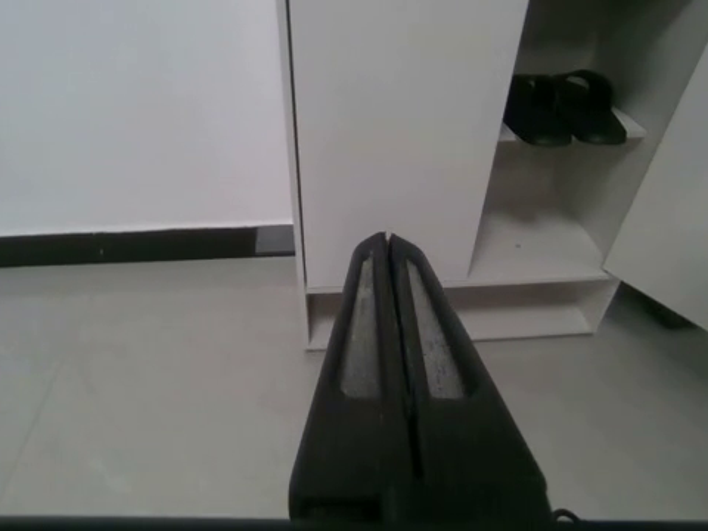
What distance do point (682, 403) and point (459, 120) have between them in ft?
2.061

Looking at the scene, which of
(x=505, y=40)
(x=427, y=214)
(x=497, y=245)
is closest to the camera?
(x=505, y=40)

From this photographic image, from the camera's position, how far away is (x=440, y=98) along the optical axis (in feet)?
1.888

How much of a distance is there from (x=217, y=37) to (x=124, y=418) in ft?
2.062

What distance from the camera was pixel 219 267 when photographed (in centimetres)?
102.0

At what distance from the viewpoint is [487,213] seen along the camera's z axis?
93.1 centimetres

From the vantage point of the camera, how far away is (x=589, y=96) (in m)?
0.742

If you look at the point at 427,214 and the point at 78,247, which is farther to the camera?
the point at 78,247

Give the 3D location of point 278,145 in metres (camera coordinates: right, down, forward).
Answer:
(-0.140, -0.220, 0.886)

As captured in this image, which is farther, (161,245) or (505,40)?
(161,245)

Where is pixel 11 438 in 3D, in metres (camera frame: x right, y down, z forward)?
(-0.532, 0.269, 0.730)

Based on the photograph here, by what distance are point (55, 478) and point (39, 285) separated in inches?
17.44

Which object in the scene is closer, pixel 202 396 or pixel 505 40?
pixel 505 40

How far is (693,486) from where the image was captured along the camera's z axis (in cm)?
70.2

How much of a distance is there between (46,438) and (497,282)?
75.3cm

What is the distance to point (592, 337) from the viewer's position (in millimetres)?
910

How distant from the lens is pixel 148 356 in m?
0.850

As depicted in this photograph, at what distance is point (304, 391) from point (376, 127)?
17.57 inches

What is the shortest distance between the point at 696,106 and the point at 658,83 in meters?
0.086

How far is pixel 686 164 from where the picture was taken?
2.127 feet

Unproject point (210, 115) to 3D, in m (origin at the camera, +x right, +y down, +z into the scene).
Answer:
(-0.256, -0.266, 0.856)

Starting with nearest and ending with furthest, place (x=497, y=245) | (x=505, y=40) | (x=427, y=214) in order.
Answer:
1. (x=505, y=40)
2. (x=427, y=214)
3. (x=497, y=245)

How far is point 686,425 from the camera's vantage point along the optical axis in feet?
2.558
